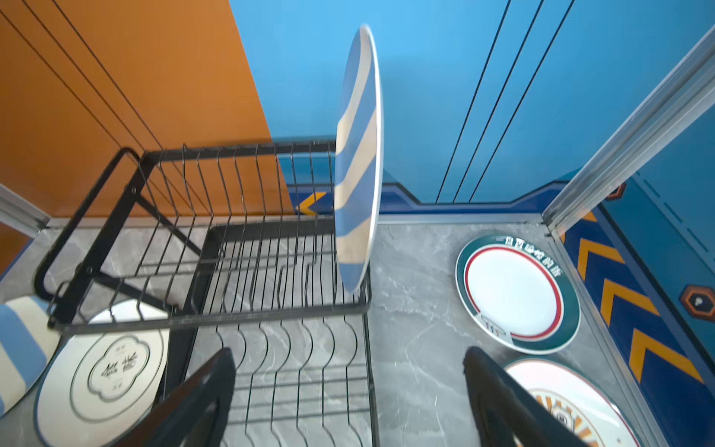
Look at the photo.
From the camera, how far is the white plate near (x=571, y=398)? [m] 0.365
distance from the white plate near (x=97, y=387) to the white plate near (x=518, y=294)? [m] 0.714
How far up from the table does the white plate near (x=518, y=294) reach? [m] 0.021
